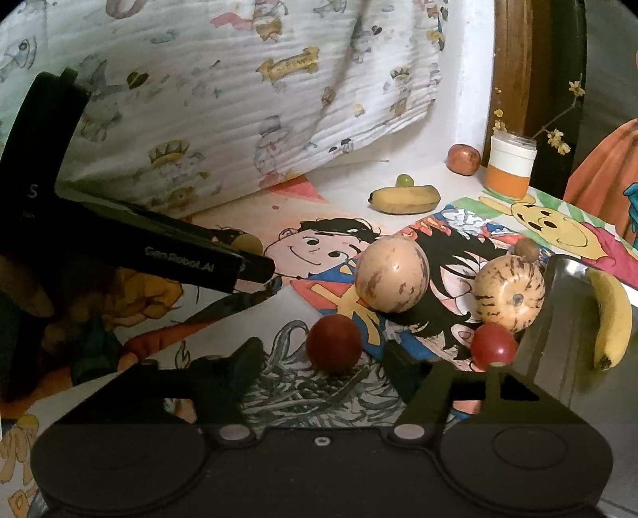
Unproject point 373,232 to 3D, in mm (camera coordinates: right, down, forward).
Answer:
(51, -43, 292)

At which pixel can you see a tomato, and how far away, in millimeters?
[333, 344], 146 millimeters

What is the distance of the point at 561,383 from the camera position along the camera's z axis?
140 mm

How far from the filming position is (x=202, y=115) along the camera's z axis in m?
0.214

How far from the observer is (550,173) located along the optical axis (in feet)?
1.838

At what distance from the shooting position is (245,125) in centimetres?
24.5

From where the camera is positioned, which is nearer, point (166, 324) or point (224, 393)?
point (224, 393)

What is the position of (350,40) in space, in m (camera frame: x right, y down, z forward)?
(0.032, -0.266, 0.261)

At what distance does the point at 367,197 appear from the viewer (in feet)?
1.194

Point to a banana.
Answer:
(612, 315)

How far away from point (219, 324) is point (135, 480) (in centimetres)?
15.2

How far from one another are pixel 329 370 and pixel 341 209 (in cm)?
22.0

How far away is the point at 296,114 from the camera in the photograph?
27.3 centimetres

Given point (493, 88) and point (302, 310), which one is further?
point (493, 88)

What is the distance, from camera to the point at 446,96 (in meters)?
0.456

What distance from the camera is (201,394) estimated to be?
0.230ft

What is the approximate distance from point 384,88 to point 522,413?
15.09 inches

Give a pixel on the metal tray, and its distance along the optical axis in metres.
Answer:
(558, 319), 0.188 metres

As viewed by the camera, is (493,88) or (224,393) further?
(493,88)

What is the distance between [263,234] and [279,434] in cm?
24.4
